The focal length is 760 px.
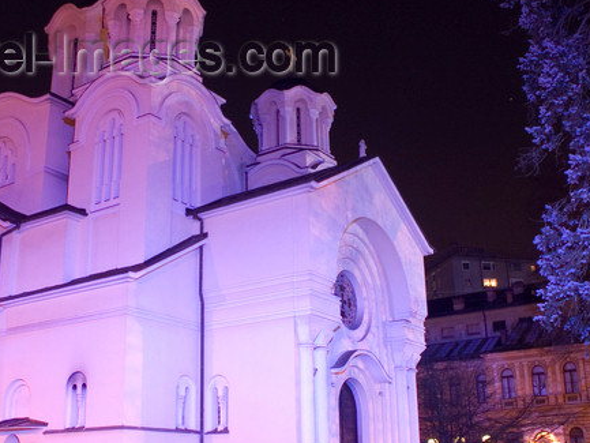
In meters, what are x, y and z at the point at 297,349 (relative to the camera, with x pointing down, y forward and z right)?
(3.10, 18.44, 0.06)

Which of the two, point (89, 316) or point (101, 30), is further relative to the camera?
point (101, 30)

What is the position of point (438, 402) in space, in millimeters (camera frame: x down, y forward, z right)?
(7957, 33460, 6276)

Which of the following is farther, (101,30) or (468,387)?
(468,387)

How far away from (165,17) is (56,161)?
18.3 feet

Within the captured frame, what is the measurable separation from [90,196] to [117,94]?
2.99m

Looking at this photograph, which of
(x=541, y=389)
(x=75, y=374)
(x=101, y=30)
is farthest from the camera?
(x=541, y=389)

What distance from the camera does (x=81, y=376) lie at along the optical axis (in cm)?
1859

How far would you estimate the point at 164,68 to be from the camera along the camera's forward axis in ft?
72.6

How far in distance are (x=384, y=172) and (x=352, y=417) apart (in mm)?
7421

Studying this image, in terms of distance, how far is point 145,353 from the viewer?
18.2m

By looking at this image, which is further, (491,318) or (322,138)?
(491,318)

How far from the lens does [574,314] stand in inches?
536

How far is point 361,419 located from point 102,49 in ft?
46.7

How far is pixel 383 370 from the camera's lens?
22.2m

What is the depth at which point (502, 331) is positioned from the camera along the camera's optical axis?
1879 inches

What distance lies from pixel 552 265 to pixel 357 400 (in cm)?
1075

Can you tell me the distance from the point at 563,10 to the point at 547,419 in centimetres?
3195

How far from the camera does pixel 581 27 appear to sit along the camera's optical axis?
1310 centimetres

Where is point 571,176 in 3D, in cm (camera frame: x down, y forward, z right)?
(-73, 1250, 451)

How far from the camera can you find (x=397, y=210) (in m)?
24.4

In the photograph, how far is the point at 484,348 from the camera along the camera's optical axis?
4597 centimetres

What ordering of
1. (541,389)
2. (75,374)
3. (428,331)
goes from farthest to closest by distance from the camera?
(428,331), (541,389), (75,374)
